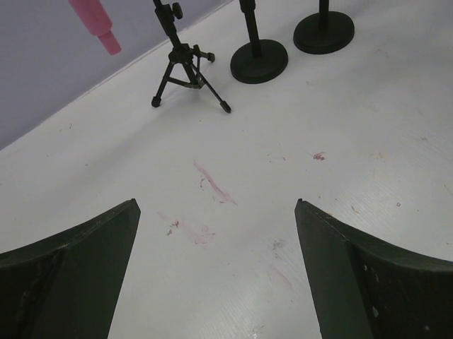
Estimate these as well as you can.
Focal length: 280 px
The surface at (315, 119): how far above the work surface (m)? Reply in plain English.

The surface at (315, 119) is 0.000 meters above the work surface.

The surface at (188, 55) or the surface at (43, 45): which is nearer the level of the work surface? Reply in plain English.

Of the surface at (188, 55) and the surface at (43, 45), the surface at (188, 55) is lower.

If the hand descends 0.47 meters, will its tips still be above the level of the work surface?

no

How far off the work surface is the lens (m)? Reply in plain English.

The camera is 0.356 meters above the work surface.

